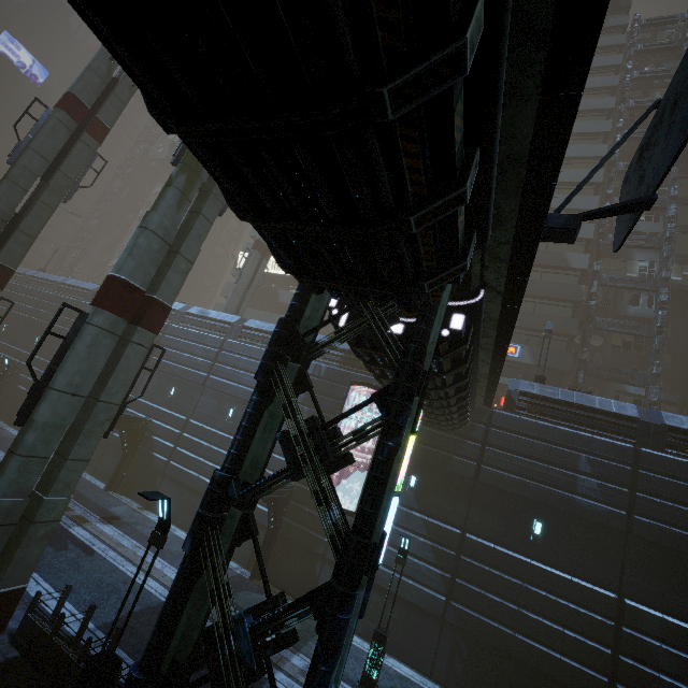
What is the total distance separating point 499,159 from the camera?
4746 millimetres

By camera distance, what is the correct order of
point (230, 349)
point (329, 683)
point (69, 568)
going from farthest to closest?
1. point (230, 349)
2. point (69, 568)
3. point (329, 683)

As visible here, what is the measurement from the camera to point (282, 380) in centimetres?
631

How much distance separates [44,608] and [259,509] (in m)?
9.74

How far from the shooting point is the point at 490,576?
15.0m

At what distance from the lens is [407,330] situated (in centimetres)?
790

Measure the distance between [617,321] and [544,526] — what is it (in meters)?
19.7

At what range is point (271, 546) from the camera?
1814 centimetres

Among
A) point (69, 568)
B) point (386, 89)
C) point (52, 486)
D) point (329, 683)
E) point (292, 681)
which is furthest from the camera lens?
point (69, 568)

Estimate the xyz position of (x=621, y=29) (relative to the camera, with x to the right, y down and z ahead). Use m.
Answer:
(29.21, -33.05, 36.16)

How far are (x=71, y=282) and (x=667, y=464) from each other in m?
47.4

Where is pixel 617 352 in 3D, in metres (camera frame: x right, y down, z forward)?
(23.13, 0.68, 29.08)

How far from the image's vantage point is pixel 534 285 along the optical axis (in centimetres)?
2883

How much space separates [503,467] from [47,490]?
17446 millimetres

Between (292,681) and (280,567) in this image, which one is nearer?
(292,681)

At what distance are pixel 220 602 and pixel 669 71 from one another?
177 feet

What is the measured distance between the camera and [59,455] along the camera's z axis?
10289mm

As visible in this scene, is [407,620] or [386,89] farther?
[407,620]

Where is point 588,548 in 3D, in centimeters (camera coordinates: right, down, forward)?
(1029, 862, 1448)

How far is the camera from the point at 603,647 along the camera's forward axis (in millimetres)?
13172

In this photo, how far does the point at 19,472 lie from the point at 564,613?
19559 millimetres

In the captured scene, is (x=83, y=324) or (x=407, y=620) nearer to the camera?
(x=83, y=324)

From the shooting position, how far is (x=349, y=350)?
21688mm
